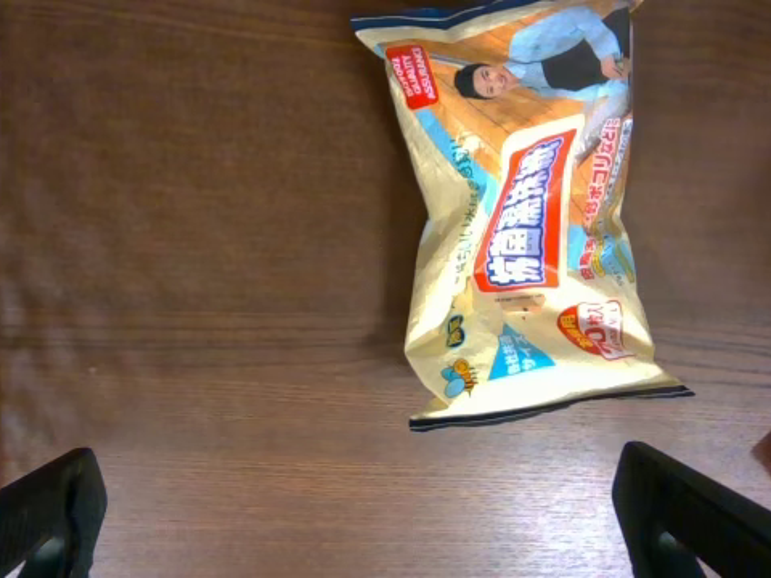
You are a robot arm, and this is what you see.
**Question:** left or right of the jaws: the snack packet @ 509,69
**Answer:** right

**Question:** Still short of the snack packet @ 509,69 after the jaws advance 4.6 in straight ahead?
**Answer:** yes

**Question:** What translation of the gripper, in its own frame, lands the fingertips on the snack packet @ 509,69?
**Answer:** right by 2.5 in / up by 2.3 in / forward by 6.8 in

